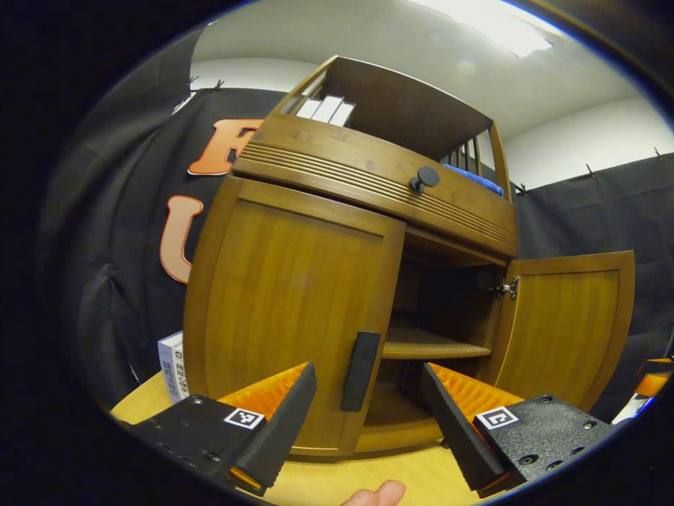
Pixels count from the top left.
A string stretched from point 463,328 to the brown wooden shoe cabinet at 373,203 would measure 40 cm.
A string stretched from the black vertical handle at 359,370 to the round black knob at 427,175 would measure 33 cm.
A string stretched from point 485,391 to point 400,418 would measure 52 cm.
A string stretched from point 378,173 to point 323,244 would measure 15 cm.
